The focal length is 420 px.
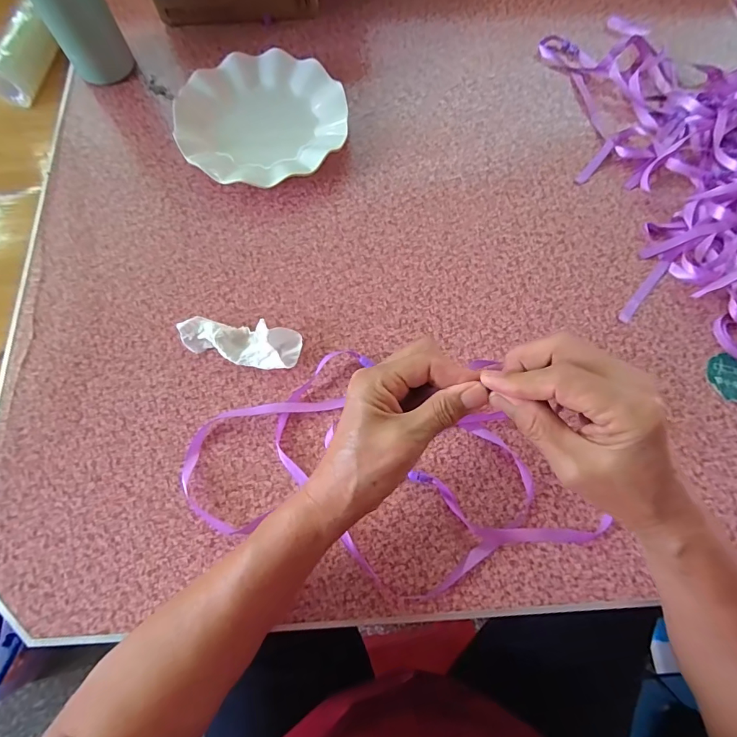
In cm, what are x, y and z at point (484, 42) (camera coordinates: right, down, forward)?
(14.4, -40.4, 52.2)

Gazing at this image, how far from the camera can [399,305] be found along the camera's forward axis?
0.410 meters

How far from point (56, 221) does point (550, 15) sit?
25.21 inches

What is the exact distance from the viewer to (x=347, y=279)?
0.419 meters

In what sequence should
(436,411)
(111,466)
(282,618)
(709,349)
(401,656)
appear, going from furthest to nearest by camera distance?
(401,656), (709,349), (111,466), (282,618), (436,411)

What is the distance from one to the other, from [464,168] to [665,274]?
0.762ft

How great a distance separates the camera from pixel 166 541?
341 mm

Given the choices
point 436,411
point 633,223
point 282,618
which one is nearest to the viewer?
point 436,411

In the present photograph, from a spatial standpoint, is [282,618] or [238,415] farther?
[238,415]

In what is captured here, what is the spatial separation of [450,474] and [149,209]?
0.402 metres

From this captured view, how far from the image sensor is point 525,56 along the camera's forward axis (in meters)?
0.522

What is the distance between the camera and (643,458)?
22.1 centimetres

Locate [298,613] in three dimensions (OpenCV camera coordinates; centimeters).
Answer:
(-5.3, 18.8, 32.3)

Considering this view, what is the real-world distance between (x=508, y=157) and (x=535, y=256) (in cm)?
12.6

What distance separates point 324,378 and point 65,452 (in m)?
0.229

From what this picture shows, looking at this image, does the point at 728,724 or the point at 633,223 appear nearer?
the point at 728,724

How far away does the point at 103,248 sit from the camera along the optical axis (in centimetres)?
42.2

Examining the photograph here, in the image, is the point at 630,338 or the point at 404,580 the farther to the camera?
the point at 630,338

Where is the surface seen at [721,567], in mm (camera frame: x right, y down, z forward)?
(202, 114, 242)

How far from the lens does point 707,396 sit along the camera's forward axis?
0.380 metres

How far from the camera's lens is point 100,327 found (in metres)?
0.397

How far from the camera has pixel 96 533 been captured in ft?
1.116

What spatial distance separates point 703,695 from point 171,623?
355mm
